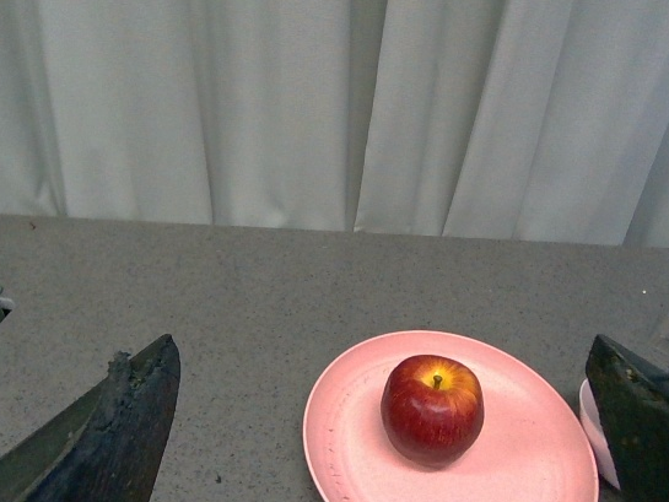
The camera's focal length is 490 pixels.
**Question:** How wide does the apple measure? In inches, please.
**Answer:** 3.0

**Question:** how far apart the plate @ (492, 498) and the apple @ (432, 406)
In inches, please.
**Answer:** 3.7

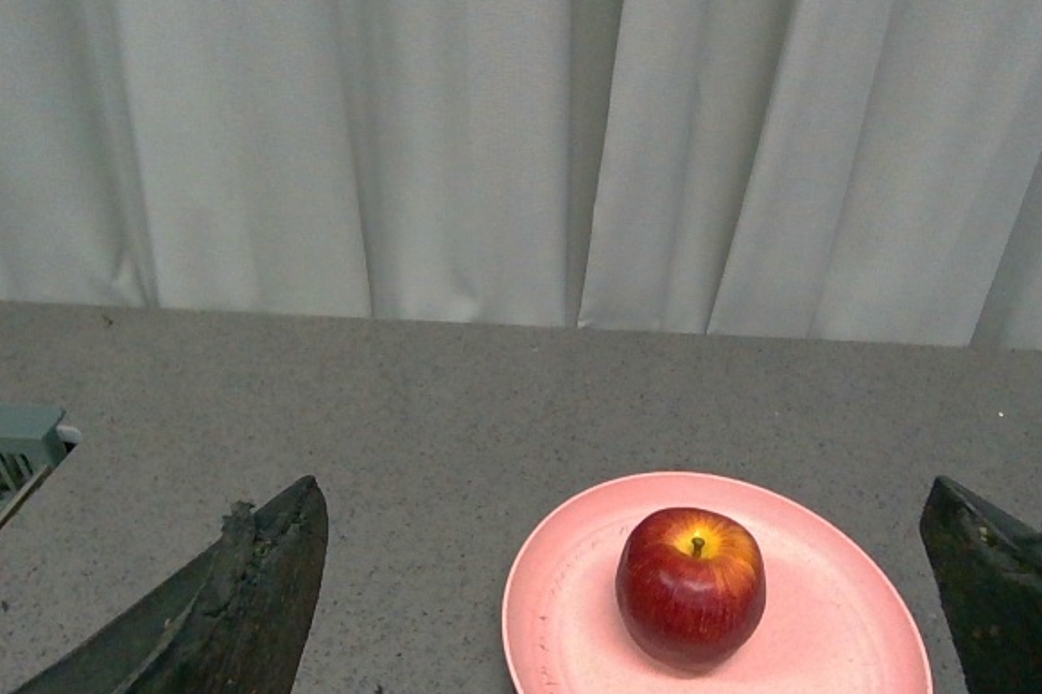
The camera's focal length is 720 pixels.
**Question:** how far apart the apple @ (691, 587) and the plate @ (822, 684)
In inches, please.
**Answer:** 4.2

